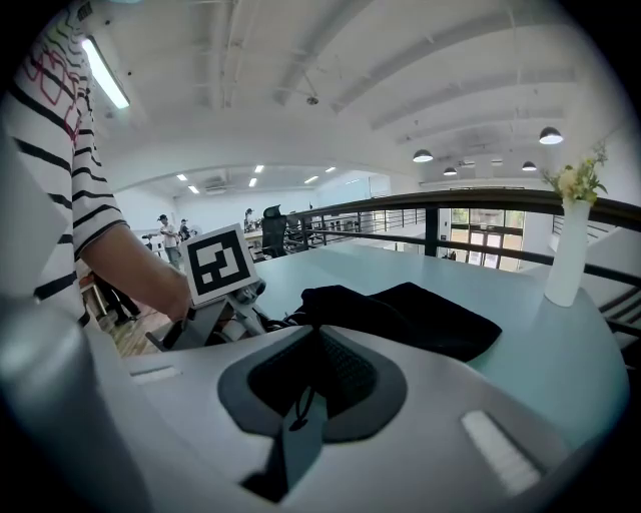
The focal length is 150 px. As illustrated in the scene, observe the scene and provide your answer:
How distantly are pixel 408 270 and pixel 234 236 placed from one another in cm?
53.4

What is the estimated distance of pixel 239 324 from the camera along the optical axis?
0.14 m

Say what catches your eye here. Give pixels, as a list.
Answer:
- thin string (303,407)

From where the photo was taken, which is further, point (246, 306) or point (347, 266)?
point (347, 266)

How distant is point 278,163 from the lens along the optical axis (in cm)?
330.9

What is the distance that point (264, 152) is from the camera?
10.008 feet

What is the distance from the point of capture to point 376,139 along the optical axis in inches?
146.10

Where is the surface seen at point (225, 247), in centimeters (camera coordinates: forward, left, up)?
(12.9, 8.5, 0.6)

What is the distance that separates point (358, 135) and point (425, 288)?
185.82 inches

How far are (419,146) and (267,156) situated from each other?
4519mm

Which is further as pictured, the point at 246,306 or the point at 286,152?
the point at 286,152

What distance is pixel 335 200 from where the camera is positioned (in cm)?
561.6

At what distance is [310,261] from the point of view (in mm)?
749

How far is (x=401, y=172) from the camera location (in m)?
4.59

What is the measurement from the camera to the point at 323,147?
3.46 metres

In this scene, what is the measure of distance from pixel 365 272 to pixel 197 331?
509mm

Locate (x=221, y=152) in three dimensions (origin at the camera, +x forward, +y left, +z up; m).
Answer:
(2.666, 2.106, 2.234)
